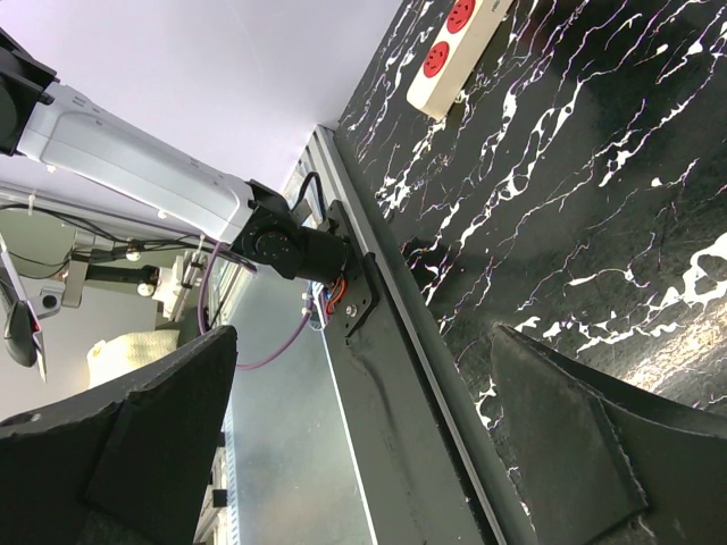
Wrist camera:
The distance from the camera to the point at column 241, row 55 comes out to 65.6 cm.
The point at column 225, row 225 is at a depth of 45.1 cm.
The depth of the point at column 344, row 368 is 51.1 cm.
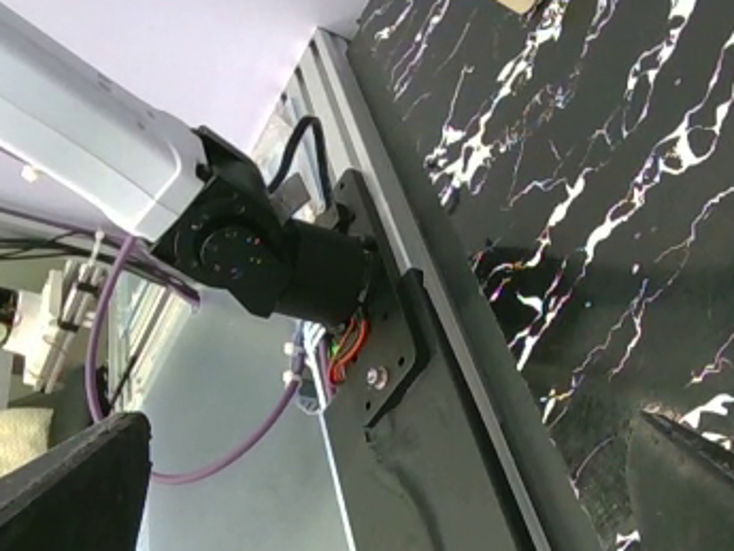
The distance from the camera to the point at column 645, row 503 comes out to 13.5 cm.
The point at column 258, row 143 is at a depth of 84.0 cm.
The depth of the point at column 658, row 383 is 33.7 cm.
